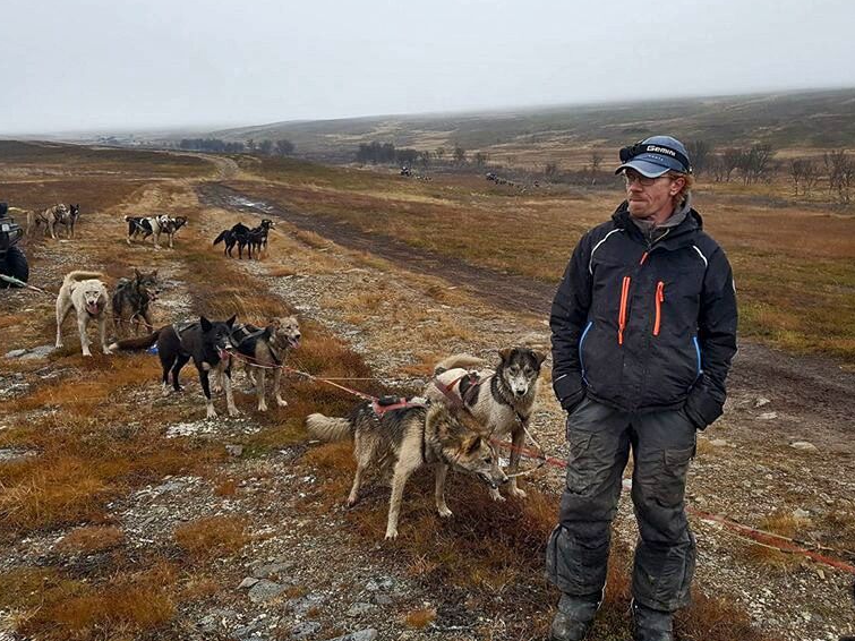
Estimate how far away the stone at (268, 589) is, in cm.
521.5
